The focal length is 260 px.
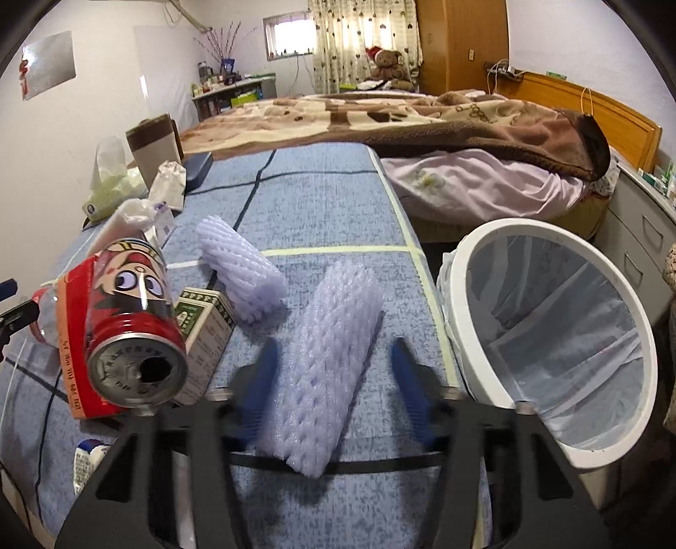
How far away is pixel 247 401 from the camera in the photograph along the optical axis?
0.246 ft

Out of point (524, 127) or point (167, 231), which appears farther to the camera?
point (524, 127)

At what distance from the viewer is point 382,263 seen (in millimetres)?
187

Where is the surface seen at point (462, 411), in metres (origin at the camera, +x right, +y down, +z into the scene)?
(0.040, 0.040, 0.064)

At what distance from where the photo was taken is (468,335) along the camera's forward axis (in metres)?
0.132

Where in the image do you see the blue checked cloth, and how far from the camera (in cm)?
(321, 207), 25.3 cm

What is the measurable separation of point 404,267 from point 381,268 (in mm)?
17

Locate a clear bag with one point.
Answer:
(549, 338)

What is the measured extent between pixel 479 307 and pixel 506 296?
0.138 feet

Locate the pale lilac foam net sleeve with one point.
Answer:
(325, 363)

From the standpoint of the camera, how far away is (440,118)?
30.07 inches

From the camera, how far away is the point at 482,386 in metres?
0.111

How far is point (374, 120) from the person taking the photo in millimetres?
731

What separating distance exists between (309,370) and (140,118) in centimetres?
206.3

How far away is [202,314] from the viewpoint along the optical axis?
0.438 feet

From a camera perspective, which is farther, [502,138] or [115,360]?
[502,138]

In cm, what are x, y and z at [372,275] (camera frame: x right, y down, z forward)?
(2.4, -0.3, 14.9)

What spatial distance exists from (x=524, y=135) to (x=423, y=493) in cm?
85.3

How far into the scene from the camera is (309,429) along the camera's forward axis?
3.61 inches

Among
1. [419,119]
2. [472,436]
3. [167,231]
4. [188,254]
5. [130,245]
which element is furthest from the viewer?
[419,119]
